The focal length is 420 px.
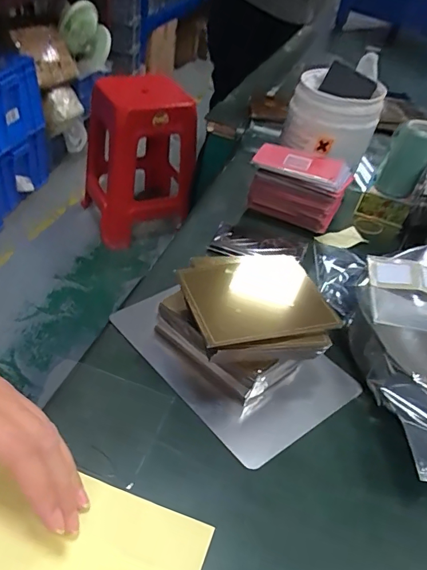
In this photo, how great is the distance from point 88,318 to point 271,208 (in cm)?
99.7

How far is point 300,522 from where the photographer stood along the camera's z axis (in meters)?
0.24

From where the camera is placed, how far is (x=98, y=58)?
7.383ft

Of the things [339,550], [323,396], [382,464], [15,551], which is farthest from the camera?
[323,396]

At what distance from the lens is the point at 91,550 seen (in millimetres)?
206

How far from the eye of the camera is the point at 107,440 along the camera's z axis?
265 mm

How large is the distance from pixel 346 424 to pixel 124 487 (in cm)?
17.0

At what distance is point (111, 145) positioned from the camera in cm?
164.1

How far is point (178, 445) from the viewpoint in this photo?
0.893 feet

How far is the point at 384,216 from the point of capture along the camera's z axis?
0.55 meters

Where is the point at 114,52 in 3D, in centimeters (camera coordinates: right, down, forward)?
(-50.4, -105.7, 233.6)

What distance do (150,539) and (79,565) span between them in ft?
0.14

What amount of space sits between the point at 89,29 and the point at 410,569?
2.31 metres

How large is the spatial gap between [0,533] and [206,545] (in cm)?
12.0

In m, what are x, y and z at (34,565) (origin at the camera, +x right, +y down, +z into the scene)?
(-0.099, 0.154, 0.194)

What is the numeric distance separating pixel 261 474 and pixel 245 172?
0.40 metres

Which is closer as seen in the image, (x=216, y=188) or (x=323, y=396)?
(x=323, y=396)

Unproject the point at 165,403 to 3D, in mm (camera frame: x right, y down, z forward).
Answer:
(-36, 88, 300)

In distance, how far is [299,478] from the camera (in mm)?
265

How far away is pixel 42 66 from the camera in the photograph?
1.86 meters

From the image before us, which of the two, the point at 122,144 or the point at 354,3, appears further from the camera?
the point at 122,144

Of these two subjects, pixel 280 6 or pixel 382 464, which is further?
pixel 280 6

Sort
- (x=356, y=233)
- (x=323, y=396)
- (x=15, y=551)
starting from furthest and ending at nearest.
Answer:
(x=356, y=233), (x=323, y=396), (x=15, y=551)
